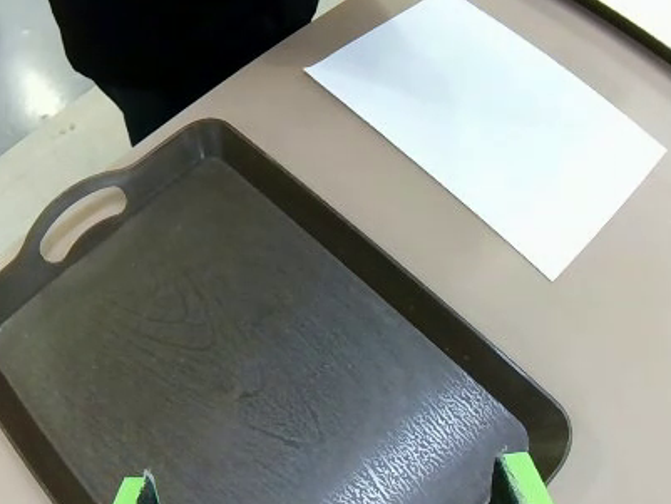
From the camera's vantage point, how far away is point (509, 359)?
390mm

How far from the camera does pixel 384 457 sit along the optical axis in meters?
0.37

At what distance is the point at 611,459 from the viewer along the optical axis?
37.4 cm

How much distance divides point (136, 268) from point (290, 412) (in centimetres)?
15.8

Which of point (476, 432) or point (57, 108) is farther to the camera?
point (57, 108)

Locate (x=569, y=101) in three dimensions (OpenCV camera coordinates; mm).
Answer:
(221, -145, 534)

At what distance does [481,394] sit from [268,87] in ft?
1.05

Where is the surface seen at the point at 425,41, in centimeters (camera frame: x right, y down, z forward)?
(8.9, -20.6, 56.3)

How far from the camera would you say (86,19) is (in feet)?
1.95

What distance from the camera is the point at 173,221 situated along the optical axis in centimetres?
45.0

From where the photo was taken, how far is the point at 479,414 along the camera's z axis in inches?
14.96

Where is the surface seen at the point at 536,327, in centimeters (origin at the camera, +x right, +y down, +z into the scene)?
(14.7, 5.3, 42.2)

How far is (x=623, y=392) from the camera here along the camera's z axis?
1.308 feet

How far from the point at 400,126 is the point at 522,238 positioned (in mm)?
141

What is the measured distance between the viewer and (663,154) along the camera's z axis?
51.0 centimetres

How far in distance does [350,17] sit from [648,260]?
360 mm

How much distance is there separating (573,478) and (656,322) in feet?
0.48

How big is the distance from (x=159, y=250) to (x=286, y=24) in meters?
0.42

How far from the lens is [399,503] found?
35.3cm

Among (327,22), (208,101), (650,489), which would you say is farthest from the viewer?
(327,22)

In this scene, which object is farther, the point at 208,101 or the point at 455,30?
the point at 455,30

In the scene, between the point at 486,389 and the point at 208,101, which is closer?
the point at 486,389

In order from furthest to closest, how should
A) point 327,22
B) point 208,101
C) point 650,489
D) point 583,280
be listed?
point 327,22
point 208,101
point 583,280
point 650,489
